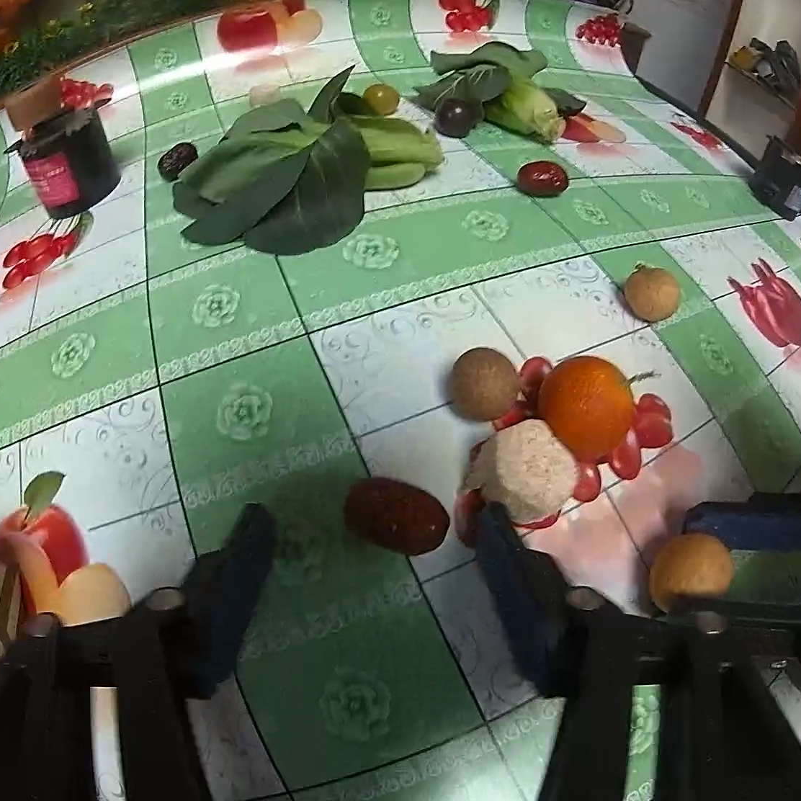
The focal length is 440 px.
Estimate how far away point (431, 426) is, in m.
0.141
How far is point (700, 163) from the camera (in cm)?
26.9
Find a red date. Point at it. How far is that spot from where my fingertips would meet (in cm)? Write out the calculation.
Where the fingertips would meet: at (373, 513), depth ≈ 13.1 cm
Red date: at (394, 514), depth ≈ 11.2 cm
Ahead = object depth - fingertip depth = 11.2 - 13.1 = -1.9 cm
Right of the fingertips ≈ 0.6 cm
Down from the fingertips ≈ -0.4 cm
Distance = √(ahead² + right² + down²) = √((-1.9)² + 0.6² + (-0.4)²) = 2.0 cm
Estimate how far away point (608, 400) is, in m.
0.113
